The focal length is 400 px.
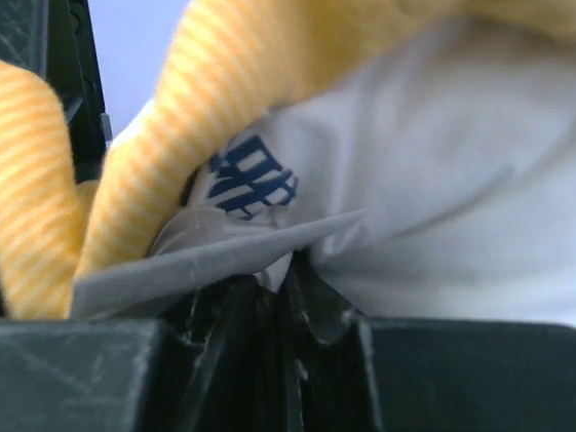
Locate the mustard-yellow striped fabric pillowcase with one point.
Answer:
(217, 81)

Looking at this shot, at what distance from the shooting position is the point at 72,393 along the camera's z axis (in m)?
0.030

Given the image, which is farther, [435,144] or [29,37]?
[435,144]

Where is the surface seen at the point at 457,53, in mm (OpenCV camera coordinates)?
(51, -49, 121)

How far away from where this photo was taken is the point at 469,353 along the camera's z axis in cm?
3.3

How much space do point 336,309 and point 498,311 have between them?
0.072 meters

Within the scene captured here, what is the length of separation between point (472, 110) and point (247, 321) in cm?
9.1

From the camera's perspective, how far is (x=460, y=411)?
30mm

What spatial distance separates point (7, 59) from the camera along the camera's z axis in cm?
5.9

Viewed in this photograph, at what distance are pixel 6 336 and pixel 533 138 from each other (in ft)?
0.452

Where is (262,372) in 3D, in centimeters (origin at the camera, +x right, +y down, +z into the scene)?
(-0.5, 3.4, 8.8)

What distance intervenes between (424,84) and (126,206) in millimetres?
94

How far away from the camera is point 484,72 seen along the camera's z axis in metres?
0.122

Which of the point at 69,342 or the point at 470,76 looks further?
the point at 470,76

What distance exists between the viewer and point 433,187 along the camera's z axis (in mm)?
120

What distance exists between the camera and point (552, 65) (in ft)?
0.408

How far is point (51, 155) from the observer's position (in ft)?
0.193
